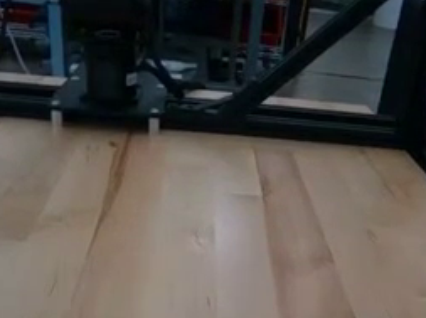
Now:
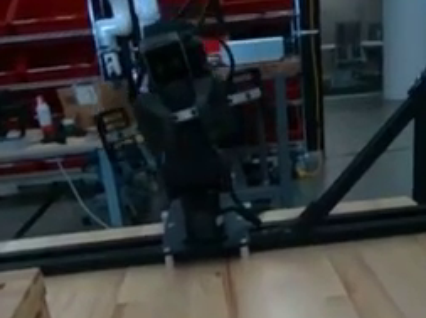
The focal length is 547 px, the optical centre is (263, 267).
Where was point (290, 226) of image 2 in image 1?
[216, 105]
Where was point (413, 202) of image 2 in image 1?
[372, 112]
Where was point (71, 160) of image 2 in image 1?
[21, 13]
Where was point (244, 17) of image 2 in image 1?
out of view
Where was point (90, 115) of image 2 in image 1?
out of view
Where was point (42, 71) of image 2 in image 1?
out of view
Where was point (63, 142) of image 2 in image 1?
out of view
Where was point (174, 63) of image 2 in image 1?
out of view
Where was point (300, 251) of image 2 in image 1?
[223, 139]
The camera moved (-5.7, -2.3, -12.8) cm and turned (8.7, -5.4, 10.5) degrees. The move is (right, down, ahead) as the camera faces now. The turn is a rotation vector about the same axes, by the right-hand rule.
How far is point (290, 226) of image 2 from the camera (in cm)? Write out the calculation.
Same point in image 1: (216, 105)
Lens distortion: small
Without the rotation = (216, 105) rotated by (-8.7, 5.4, -10.5) degrees = (248, 198)
Shift in x = 248 - 290 = -42 px
Pixels from centre = 248 - 263 = -15 px
Depth = (focal length * move right - pixels from centre * move ahead) / shift = (547 * (-5.7) - (-15) * (-12.8)) / (-42) = (-3117.9 - 192) / (-42) = -3309.9 / (-42) = 78.8 cm
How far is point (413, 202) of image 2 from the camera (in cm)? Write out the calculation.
Same point in image 1: (372, 112)
Lens distortion: small
Without the rotation = (372, 112) rotated by (-8.7, 5.4, -10.5) degrees = (399, 175)
Shift in y = 175 - 202 = -27 px
Pixels from centre = 175 - 267 = -92 px
Depth = (focal length * move down - pixels from centre * move ahead) / shift = (547 * (-2.3) - (-92) * (-12.8)) / (-27) = (-1258.1 - 1177.6) / (-27) = -2435.7 / (-27) = 90.2 cm
